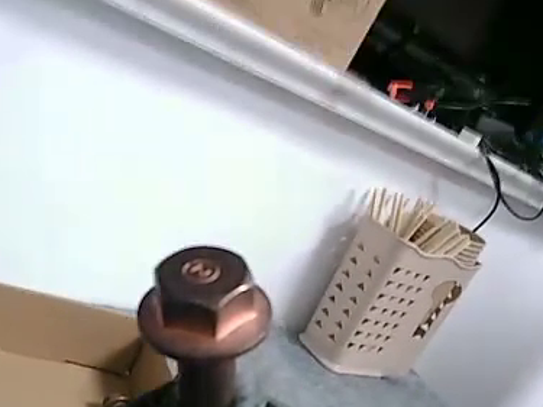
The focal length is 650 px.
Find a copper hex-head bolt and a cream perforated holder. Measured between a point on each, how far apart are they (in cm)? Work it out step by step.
Copper hex-head bolt: pixel (206, 312), depth ≈ 10.1 cm
Cream perforated holder: pixel (390, 296), depth ≈ 62.9 cm
Difference across the image ≈ 15.8 cm
Depth difference = 62.9 - 10.1 = 52.8 cm
Total distance = √(difference across the image² + depth difference²) = √(15.8² + 52.8²) = 55.1 cm
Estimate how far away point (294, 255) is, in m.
0.64
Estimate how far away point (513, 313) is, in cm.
80.0
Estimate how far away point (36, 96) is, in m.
0.46
